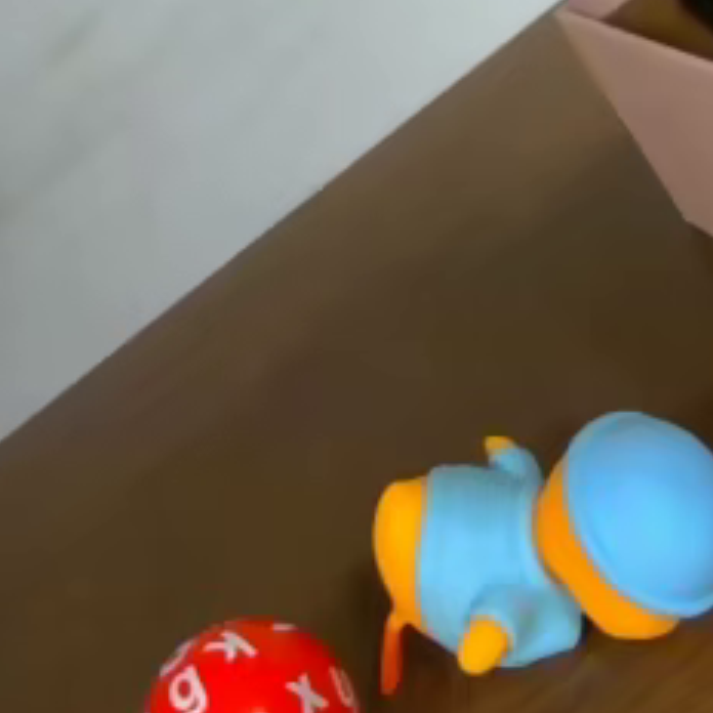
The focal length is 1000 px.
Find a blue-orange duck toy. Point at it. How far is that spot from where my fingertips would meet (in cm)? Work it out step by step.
Where the fingertips would meet: pixel (315, 607), depth: about 9.5 cm
Blue-orange duck toy: pixel (517, 548), depth: about 27.7 cm
Ahead = object depth - fingertip depth = 27.7 - 9.5 = 18.2 cm
Right of the fingertips: about 5.4 cm
Down from the fingertips: about 4.8 cm
Total distance = sqrt(ahead^2 + right^2 + down^2) = sqrt(18.2^2 + 5.4^2 + 4.8^2) = 19.6 cm
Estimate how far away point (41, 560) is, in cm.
51.8
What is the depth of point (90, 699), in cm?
40.9
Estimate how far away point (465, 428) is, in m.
0.384
